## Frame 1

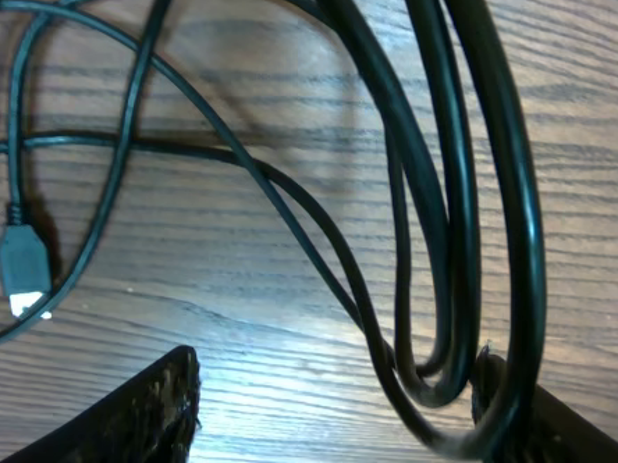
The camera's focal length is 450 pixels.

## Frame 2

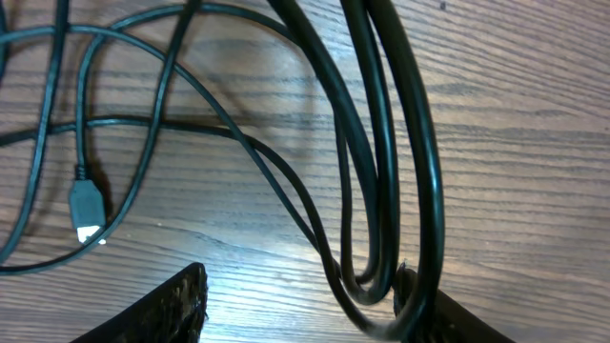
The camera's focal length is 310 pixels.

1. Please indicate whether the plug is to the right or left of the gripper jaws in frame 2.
left
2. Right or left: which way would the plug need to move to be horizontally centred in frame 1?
right
